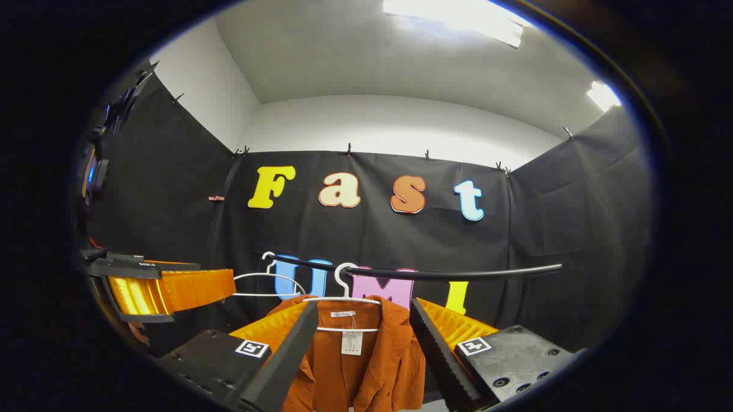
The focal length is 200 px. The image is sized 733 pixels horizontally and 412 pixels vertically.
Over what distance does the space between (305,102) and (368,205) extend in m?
1.797

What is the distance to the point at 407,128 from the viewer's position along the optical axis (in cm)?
168.7

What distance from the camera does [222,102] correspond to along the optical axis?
1.260m

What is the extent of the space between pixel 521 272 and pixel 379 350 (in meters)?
0.352

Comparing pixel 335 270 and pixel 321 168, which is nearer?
pixel 335 270

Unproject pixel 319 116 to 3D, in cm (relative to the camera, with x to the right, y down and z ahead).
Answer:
(-48.3, -106.8, 177.9)

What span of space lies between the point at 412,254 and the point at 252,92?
2596 mm

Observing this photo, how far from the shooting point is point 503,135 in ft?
5.599

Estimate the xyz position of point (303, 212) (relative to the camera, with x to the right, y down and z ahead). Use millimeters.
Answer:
(-332, 37, 979)

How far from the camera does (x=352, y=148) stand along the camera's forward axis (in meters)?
1.215

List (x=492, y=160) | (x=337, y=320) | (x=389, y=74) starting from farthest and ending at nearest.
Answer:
(x=389, y=74) > (x=492, y=160) > (x=337, y=320)

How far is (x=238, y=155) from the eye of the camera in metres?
1.113

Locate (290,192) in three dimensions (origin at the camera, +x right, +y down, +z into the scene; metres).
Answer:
(-0.424, -0.089, 1.022)

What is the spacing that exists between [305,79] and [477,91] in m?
1.986

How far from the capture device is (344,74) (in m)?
1.631

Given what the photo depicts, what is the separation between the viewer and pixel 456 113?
1.819 m

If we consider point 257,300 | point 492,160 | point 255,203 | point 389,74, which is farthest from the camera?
point 389,74

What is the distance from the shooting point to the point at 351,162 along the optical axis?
1120 millimetres

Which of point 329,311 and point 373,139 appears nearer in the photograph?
point 329,311

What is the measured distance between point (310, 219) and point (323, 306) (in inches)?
25.31

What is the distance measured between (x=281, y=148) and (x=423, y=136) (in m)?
1.298

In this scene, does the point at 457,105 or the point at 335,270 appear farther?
the point at 457,105

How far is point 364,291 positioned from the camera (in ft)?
2.682
